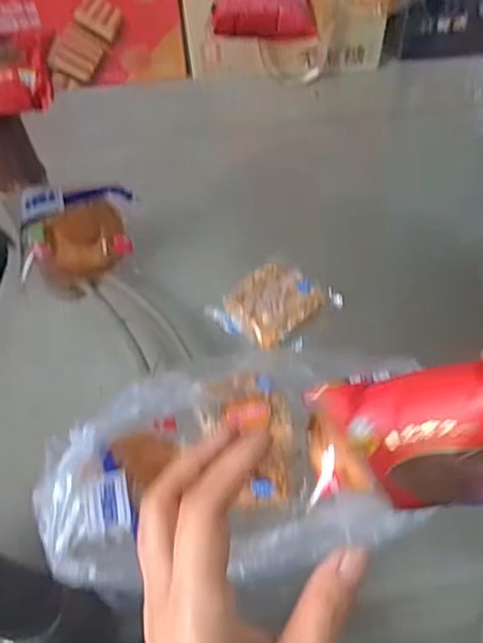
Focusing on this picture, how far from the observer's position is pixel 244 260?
1567 mm

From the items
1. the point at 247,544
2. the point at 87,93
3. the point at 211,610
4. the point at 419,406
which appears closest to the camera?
the point at 211,610

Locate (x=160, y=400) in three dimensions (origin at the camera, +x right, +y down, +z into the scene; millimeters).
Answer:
(-57, 59, 465)

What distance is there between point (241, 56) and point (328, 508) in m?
1.16

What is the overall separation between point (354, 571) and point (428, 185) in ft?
5.02

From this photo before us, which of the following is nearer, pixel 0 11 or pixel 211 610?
pixel 211 610

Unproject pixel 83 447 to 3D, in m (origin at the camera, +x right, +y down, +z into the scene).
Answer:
(-0.108, 0.090, 0.447)

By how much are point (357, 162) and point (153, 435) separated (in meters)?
1.25

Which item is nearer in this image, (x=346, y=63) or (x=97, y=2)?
(x=97, y=2)

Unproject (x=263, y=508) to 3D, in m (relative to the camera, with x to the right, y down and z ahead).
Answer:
(0.018, 0.147, 0.482)

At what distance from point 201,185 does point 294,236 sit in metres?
0.25

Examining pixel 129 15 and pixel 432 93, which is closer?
pixel 129 15

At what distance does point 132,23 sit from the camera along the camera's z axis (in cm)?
134.7

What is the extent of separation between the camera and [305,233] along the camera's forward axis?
1.60 meters

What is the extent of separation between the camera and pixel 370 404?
0.975ft

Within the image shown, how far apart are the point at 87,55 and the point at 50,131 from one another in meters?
0.17

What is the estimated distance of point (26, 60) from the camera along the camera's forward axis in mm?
721

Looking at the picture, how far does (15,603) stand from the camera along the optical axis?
2.222ft

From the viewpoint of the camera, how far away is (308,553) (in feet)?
1.45

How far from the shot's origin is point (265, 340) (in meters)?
0.55

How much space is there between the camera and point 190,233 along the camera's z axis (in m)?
1.55

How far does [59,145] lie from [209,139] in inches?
12.39

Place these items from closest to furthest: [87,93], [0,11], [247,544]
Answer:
1. [247,544]
2. [0,11]
3. [87,93]
